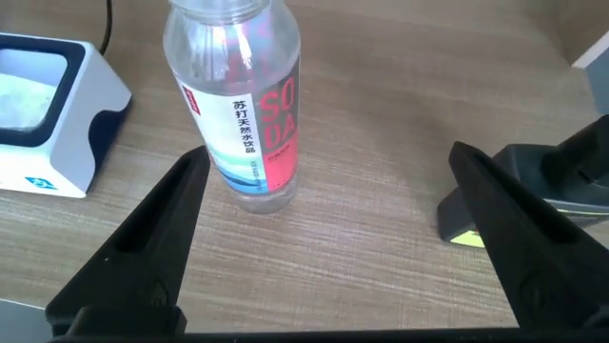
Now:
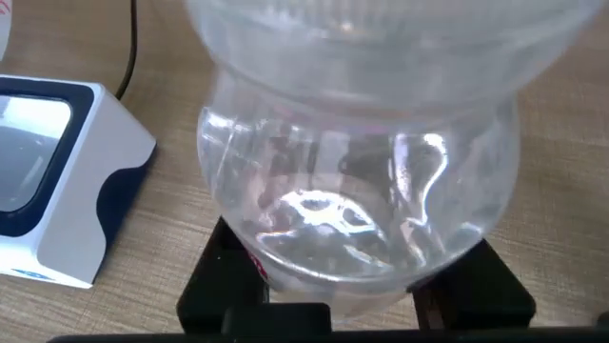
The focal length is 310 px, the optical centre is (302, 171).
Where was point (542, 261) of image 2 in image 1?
[410, 174]
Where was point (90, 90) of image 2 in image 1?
[82, 46]
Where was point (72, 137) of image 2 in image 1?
[70, 80]
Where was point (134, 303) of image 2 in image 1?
[118, 208]
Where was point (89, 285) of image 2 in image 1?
[84, 194]
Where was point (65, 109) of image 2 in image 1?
[62, 60]
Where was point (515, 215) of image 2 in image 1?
[396, 146]
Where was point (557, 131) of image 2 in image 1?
[433, 90]
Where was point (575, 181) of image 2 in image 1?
[440, 123]
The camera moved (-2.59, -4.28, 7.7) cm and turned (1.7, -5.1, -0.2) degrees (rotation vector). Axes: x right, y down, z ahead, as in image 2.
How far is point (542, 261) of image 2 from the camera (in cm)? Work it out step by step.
In image 1: (410, 174)
Lens distortion: small
Corrected for the turn = (410, 174) rotated by (-1.7, 5.1, 0.2) degrees = (442, 184)
Disparity in x = 442 - 542 = -100 px
Pixels from centre = 442 - 302 = 140 px
Depth = (focal length × move right - pixels from centre × move ahead) / disparity = (310 × (-2.59) - 140 × 7.7) / (-100) = (-802.9 - 1078) / (-100) = -1880.9 / (-100) = 18.8 cm
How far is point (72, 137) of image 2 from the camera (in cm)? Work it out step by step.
In image 1: (70, 80)
Lens distortion: small
Corrected for the turn = (70, 80) rotated by (-1.7, 5.1, 0.2) degrees = (112, 94)
Disparity in y = 94 - 137 = -43 px
Pixels from centre = 94 - 171 = -77 px
Depth = (focal length × move down - pixels from centre × move ahead) / disparity = (310 × (-4.28) - (-77) × 7.7) / (-43) = (-1326.8 - (-592.9)) / (-43) = -733.9 / (-43) = 17.1 cm
